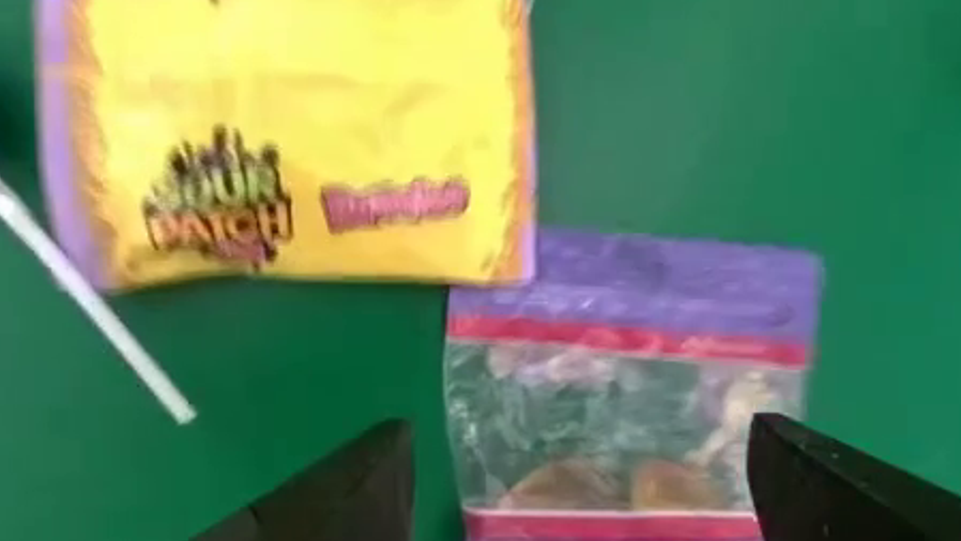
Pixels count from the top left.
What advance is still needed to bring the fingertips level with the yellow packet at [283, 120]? approximately 2.5 cm
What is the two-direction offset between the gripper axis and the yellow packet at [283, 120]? left 4.8 cm, up 5.0 cm
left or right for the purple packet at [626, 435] right
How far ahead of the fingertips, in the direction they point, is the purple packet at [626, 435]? approximately 2.5 cm
